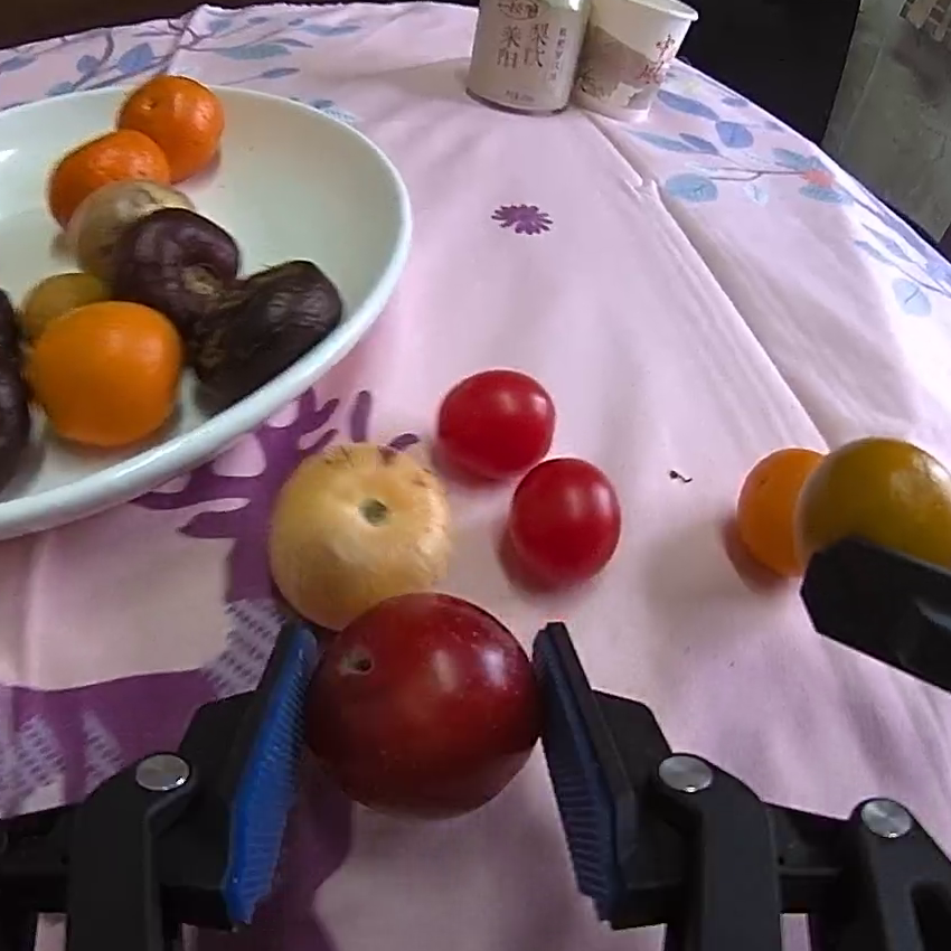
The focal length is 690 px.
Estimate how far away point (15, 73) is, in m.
0.352
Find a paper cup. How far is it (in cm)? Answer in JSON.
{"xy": [639, 46], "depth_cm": 33.9}
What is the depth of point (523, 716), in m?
0.105
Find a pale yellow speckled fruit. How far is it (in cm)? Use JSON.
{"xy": [359, 533], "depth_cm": 13.7}
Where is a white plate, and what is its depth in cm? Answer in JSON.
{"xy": [309, 186], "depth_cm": 24.6}
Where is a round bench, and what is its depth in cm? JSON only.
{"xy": [712, 320], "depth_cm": 25.2}
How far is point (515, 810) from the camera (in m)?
0.133
